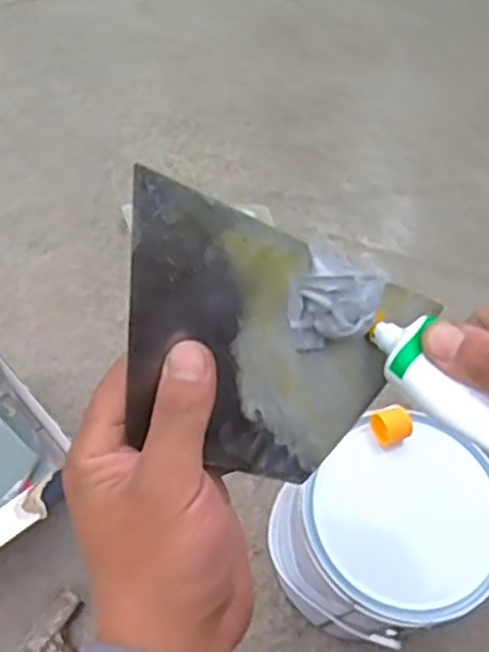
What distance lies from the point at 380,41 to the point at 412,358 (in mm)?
781

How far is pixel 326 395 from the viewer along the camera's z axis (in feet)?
1.135

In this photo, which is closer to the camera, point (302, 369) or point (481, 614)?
point (302, 369)

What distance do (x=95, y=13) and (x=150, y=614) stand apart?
903 millimetres

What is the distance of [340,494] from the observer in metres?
0.747

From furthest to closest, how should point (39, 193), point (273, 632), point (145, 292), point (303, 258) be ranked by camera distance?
point (39, 193) > point (273, 632) > point (303, 258) > point (145, 292)

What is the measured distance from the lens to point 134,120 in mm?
897

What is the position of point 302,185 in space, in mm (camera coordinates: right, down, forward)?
(71, -171, 875)

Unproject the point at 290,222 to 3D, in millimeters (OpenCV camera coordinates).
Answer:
(55, -123, 857)

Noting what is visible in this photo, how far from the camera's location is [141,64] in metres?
0.923

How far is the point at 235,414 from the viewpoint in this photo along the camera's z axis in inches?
12.75

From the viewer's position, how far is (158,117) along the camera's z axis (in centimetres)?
90.0

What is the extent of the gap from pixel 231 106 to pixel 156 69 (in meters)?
0.111

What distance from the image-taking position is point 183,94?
2.989 feet

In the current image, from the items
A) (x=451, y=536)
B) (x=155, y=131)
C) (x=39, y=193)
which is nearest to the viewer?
(x=451, y=536)

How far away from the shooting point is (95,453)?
0.959 feet

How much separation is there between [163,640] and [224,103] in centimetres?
76.6

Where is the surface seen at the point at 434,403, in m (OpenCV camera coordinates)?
(0.083, 0.034, 0.316)

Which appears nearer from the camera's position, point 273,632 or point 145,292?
point 145,292

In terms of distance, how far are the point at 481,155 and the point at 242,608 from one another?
75.8cm

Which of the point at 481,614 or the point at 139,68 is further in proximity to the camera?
the point at 139,68

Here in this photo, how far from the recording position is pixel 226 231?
0.955 ft

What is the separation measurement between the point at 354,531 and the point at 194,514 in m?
0.508
